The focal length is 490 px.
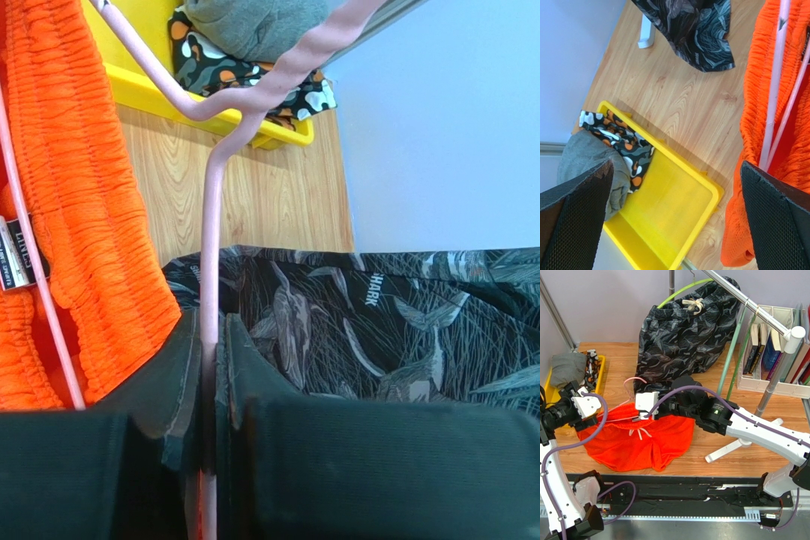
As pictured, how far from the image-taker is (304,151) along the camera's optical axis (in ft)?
2.384

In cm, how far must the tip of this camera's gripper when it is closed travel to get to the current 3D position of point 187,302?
34.8

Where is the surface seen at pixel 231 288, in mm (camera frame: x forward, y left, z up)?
(470, 39, -18)

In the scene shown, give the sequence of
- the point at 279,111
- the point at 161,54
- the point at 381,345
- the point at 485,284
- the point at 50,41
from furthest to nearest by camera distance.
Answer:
the point at 279,111, the point at 161,54, the point at 381,345, the point at 485,284, the point at 50,41

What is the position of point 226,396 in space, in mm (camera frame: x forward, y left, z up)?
(84, 8, -22)

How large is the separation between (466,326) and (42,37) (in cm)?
26.4

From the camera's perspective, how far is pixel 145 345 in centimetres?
18.0

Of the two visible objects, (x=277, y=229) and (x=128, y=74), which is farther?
(x=277, y=229)

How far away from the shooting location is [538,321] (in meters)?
0.283

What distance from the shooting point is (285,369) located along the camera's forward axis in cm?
39.9

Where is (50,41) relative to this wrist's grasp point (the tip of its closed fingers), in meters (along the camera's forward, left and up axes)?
(0.019, 0.060, 0.100)

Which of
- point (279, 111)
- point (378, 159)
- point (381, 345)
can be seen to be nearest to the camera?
point (381, 345)

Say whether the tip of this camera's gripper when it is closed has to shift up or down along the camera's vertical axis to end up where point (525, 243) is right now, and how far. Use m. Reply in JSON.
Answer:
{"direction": "up", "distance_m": 0.049}

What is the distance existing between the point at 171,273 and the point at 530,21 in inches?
21.02

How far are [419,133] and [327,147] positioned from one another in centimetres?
13.4

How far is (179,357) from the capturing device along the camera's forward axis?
0.104 m

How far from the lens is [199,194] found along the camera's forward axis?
1.825ft

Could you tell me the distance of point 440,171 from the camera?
27.18 inches

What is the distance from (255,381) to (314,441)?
5.9 cm

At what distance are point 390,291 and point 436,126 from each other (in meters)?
0.454

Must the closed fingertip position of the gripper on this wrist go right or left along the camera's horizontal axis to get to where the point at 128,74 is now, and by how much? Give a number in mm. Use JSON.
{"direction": "left", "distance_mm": 113}

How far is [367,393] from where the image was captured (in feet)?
1.199

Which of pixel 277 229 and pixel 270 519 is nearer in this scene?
pixel 270 519

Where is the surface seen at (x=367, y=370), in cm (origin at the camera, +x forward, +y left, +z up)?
(35.0, -6.6, -7.1)

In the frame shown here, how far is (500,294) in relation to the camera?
0.951 ft

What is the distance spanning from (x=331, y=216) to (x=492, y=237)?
0.702ft
